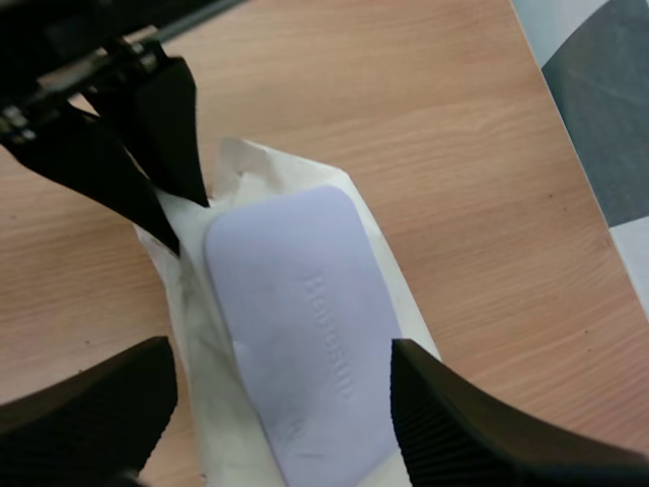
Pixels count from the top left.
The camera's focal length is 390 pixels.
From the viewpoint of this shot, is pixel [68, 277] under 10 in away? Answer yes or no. Yes
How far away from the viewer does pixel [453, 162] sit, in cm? I'd say 28.6 cm.
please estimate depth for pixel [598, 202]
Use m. 0.313 m, roughly.
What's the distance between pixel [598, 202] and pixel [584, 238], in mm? Close to 37 mm.
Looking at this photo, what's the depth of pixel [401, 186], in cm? It's about 27.0 cm away.
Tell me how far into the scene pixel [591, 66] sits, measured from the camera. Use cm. Pixel [591, 66] sits about 30.1 cm away.
